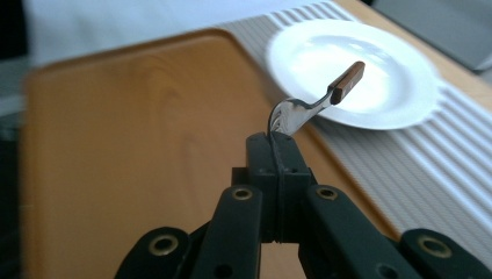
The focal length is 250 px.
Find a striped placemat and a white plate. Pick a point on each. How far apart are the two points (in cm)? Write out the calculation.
Striped placemat: at (419, 166), depth ≈ 26.6 cm
White plate: at (317, 48), depth ≈ 35.8 cm
Offset in the image plane ≈ 17.9 cm
Depth offset = 35.8 − 26.6 = 9.2 cm
Total distance = √(offset in the image plane² + depth offset²) = √(17.9² + 9.2²) = 20.1 cm
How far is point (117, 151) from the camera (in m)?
0.249
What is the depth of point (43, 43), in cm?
34.3
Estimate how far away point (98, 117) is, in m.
0.273
